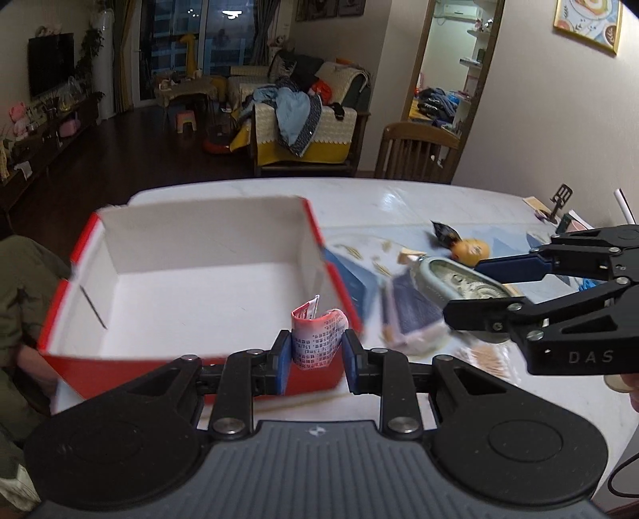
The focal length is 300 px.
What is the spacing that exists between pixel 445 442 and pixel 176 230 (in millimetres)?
375

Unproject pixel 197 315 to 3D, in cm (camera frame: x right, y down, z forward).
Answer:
(-14.6, 6.1, 34.2)

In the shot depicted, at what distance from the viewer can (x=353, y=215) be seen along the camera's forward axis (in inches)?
21.94

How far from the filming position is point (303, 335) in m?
0.142

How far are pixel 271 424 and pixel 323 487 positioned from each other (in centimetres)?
2.1

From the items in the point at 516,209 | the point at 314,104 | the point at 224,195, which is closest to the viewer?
the point at 224,195

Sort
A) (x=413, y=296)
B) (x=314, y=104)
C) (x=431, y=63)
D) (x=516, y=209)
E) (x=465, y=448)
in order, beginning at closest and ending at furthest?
(x=465, y=448) → (x=413, y=296) → (x=516, y=209) → (x=314, y=104) → (x=431, y=63)

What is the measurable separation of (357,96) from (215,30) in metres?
3.233

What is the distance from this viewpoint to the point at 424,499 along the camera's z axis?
37 mm

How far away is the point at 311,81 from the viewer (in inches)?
79.20

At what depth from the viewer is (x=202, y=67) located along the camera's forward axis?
3.578 meters

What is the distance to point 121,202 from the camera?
1708 millimetres

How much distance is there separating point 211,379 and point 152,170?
2.506 metres

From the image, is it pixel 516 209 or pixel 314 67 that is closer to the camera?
pixel 516 209

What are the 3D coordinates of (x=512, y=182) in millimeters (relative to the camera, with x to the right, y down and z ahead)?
(802, -343, 1002)

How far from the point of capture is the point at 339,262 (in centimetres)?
45.4

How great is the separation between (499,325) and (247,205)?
306mm

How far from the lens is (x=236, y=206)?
35.5cm

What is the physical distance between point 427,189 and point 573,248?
23.63 inches

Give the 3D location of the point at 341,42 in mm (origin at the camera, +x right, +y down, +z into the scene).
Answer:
(224, -2034, 2151)

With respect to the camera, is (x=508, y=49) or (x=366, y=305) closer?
(x=366, y=305)

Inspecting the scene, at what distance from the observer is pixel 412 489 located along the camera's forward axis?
0.040 meters
